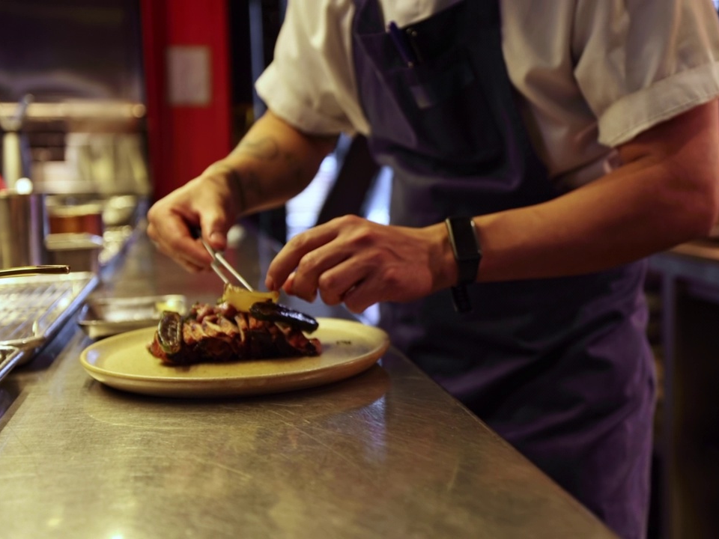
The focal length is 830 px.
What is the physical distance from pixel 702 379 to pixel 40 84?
3.53 metres

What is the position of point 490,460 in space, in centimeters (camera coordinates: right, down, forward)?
(10, 15, 64)

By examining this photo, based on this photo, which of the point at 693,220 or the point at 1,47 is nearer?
the point at 693,220

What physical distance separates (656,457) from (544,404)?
169 cm

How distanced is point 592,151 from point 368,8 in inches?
17.6

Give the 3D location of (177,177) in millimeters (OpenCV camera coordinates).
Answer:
(-1077, -547, 4950)

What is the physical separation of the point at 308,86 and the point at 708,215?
794 millimetres

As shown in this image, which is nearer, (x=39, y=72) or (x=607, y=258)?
(x=607, y=258)

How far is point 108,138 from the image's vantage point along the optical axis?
4464 mm

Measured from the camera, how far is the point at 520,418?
1.27 m

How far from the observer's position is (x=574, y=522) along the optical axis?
1.73ft

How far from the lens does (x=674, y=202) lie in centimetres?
108

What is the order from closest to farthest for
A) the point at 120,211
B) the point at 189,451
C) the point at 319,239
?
the point at 189,451 < the point at 319,239 < the point at 120,211

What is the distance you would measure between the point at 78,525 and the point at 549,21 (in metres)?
0.93

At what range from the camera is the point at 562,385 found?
1249 millimetres

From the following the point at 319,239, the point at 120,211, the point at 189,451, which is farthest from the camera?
the point at 120,211

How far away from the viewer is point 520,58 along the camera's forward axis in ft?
3.95

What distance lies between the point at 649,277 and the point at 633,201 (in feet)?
6.47

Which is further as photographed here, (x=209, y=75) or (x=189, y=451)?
(x=209, y=75)

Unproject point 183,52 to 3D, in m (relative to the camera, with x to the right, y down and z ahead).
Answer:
(-1.01, -1.25, 4.82)

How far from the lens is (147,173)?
15.1 feet

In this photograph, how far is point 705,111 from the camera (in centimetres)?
109

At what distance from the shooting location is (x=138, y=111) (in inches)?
179
